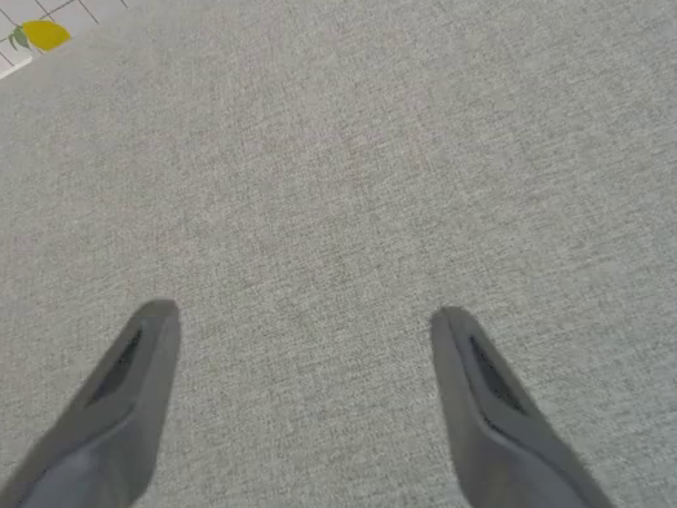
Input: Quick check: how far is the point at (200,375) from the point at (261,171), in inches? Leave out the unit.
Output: 3.1
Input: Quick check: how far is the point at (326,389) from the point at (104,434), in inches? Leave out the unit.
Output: 4.2
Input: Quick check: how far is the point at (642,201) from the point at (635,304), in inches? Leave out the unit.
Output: 1.2
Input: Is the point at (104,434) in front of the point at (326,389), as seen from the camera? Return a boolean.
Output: true
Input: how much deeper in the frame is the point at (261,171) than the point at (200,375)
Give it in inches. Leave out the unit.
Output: 1.5
